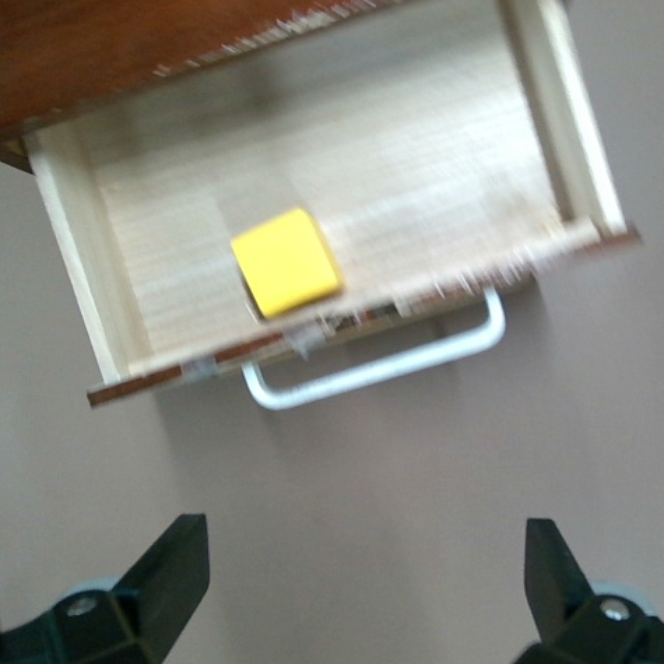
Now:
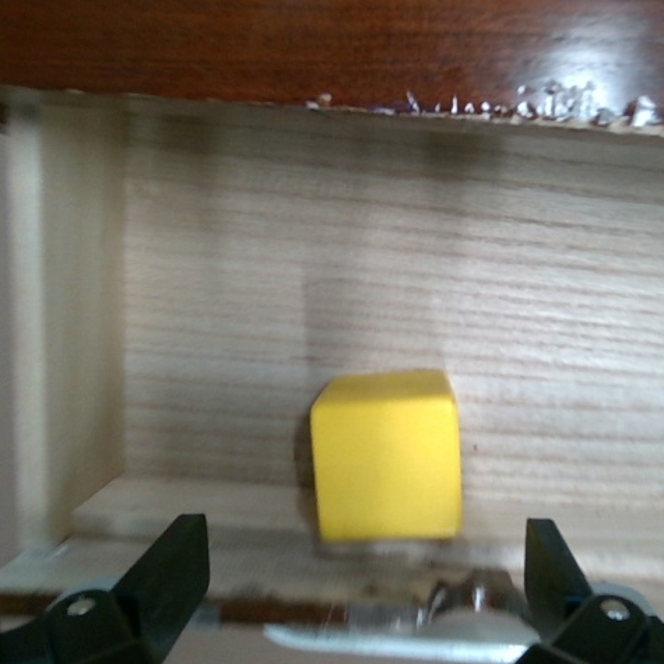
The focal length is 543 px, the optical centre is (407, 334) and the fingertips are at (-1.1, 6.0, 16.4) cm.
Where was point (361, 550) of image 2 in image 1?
[290, 318]
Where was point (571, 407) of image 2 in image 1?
[399, 214]
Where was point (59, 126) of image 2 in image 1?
[54, 155]
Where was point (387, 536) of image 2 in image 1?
[298, 300]
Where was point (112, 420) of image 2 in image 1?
[137, 326]
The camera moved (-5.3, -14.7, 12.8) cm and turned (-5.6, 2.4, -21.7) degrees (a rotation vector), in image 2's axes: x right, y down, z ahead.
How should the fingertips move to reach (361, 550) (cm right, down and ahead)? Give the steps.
Same point in image 1: (290, 318)
Lens distortion: small
Without the rotation = (290, 318) rotated by (5.6, -2.4, 21.7) degrees = (290, 218)
Disparity in y = 218 − 550 = -332 px
Pixels from centre = 218 − 334 = -116 px
Depth = (focal length × move down − pixels from centre × move ahead) / disparity = (543 × (-14.7) − (-116) × 12.8) / (-332) = (-7982.1 − (-1484.8)) / (-332) = -6497.3 / (-332) = 19.6 cm
Right of the camera = (x − centre x) × depth / focal length = (361 − 407) × 19.6 / 543 = -1.7 cm
Down from the camera = (y − centre y) × depth / focal length = (550 − 334) × 19.6 / 543 = 7.8 cm
From the fingertips = (right, down, depth) − fingertips = (-1.7, 7.8, 19.6) − (-1.1, 6.0, 16.4) = (-0.6, 1.8, 3.2) cm
Is that point where the fingertips would close? no
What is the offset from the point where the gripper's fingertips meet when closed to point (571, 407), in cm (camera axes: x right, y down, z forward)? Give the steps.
Same point in image 1: (399, 214)
Lens distortion: small
Without the rotation = (399, 214) rotated by (5.6, -2.4, 21.7) degrees = (433, 160)
Disparity in y = 160 − 407 = -247 px
Pixels from centre = 160 − 334 = -174 px
Depth = (focal length × move down − pixels from centre × move ahead) / disparity = (543 × (-14.7) − (-174) × 12.8) / (-247) = (-7982.1 − (-2227.2)) / (-247) = -5754.9 / (-247) = 23.3 cm
Right of the camera = (x − centre x) × depth / focal length = (571 − 407) × 23.3 / 543 = 7.0 cm
Down from the camera = (y − centre y) × depth / focal length = (407 − 334) × 23.3 / 543 = 3.1 cm
From the fingertips = (right, down, depth) − fingertips = (7.0, 3.1, 23.3) − (-1.1, 6.0, 16.4) = (8.1, -2.9, 6.9) cm
Is that point where the fingertips would close? no
